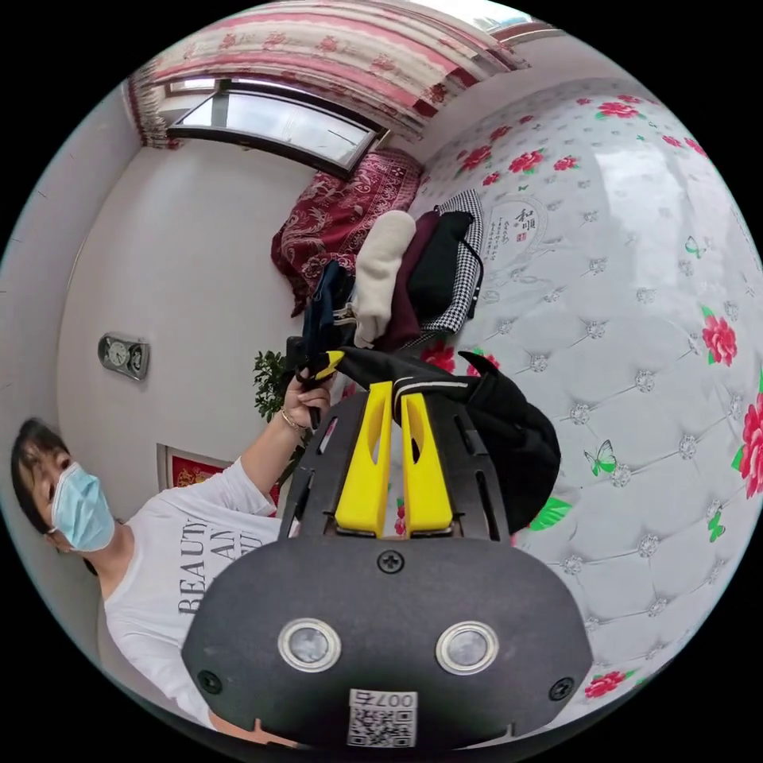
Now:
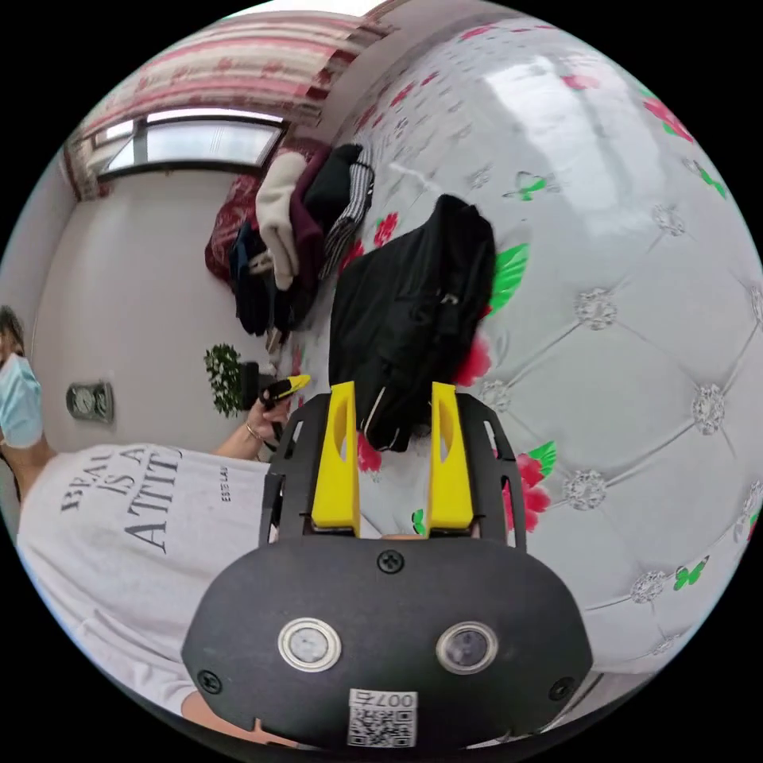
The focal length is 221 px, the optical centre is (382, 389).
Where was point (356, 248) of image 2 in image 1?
[446, 353]
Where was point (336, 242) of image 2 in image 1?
[428, 334]
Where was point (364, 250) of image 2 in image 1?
[454, 368]
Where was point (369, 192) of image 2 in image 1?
[475, 298]
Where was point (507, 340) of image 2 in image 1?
[526, 546]
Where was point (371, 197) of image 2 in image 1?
[475, 305]
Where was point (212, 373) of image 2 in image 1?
[260, 373]
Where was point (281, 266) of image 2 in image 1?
[367, 335]
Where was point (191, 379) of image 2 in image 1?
[234, 365]
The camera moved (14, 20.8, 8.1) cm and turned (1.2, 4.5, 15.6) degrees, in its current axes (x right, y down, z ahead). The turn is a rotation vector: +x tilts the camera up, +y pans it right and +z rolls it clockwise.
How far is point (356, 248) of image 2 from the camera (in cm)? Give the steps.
Match in image 1: (446, 353)
Lens distortion: too large to triangulate
Estimated depth ~ 43.0 cm
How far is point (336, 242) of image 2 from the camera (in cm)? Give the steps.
Match in image 1: (428, 334)
Lens distortion: too large to triangulate
Estimated depth ~ 46.7 cm
